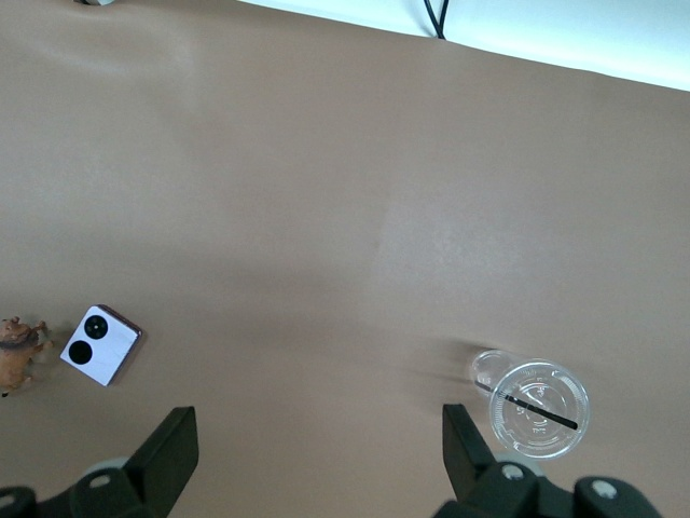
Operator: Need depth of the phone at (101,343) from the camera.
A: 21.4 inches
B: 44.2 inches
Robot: A
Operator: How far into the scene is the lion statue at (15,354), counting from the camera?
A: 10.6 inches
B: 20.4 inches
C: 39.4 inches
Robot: B
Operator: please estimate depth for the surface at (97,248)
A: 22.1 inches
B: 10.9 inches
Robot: A
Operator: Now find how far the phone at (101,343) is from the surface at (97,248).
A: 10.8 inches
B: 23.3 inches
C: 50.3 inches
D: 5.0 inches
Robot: D
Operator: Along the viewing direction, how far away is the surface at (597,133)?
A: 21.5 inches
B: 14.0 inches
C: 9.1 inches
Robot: A
